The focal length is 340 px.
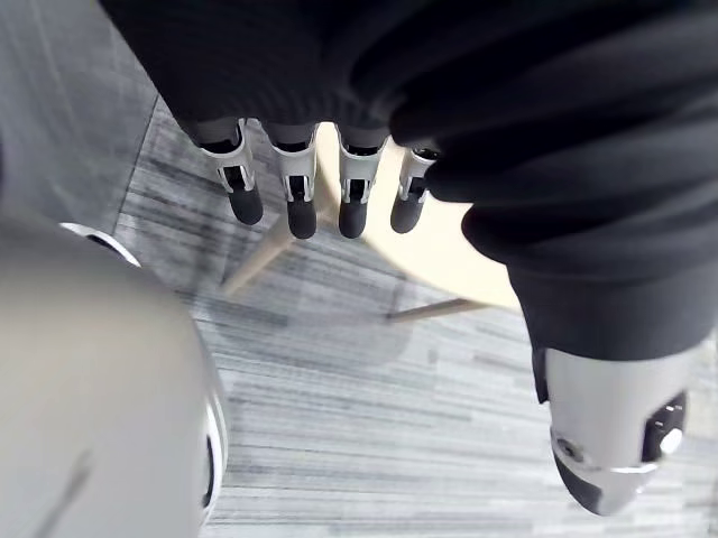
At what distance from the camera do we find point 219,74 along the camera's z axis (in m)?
0.066

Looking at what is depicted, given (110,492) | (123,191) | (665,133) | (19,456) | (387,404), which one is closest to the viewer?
(665,133)

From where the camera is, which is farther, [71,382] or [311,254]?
[311,254]

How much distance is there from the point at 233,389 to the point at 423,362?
14.95 inches

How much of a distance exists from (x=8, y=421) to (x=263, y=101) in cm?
15.1

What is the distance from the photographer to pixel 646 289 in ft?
0.167

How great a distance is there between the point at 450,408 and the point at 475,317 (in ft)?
0.709

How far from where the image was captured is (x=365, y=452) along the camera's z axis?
643 mm

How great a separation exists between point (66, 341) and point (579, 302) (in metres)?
0.202

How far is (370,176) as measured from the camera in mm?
143

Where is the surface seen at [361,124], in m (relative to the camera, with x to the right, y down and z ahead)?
(-0.002, -0.041, 0.091)

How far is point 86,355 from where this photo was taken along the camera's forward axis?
0.162 meters

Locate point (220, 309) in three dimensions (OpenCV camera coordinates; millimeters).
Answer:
(-246, 50, 564)

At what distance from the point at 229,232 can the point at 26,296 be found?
462 millimetres

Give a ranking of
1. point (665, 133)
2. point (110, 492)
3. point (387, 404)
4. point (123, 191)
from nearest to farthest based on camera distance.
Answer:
point (665, 133)
point (110, 492)
point (123, 191)
point (387, 404)

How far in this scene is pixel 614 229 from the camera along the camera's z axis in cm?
4.7

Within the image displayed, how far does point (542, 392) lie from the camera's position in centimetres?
8.0

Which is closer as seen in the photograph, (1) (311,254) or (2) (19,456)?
(2) (19,456)

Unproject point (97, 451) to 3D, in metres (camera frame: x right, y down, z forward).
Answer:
(-0.123, 0.078, 0.154)

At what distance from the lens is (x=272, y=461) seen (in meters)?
0.566

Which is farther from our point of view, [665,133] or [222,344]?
[222,344]

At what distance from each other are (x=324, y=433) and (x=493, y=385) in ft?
1.387

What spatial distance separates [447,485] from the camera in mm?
716
